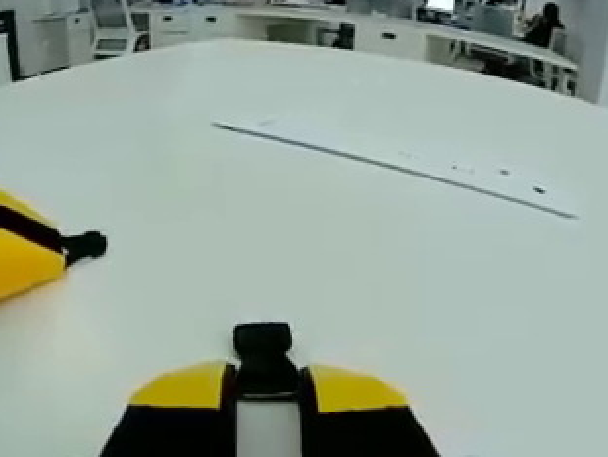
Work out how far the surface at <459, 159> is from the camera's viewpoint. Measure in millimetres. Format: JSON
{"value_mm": 304}
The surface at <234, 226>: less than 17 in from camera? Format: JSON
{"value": true}
